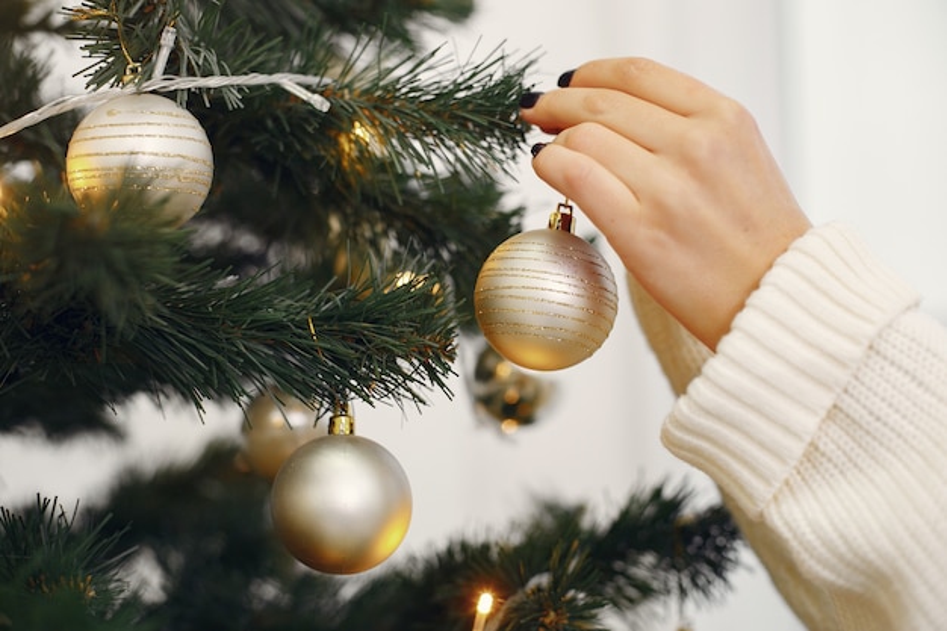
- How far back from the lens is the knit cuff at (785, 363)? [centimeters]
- Approximately 59.9 centimeters
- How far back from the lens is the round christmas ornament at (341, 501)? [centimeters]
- Approximately 61.8 centimeters
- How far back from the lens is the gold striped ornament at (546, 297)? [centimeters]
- Approximately 61.4 centimeters
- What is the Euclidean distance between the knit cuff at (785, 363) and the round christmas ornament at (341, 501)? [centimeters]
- Approximately 19.2 centimeters
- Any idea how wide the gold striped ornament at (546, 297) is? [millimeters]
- Approximately 60 millimeters
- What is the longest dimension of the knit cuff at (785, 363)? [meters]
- Approximately 0.113 meters
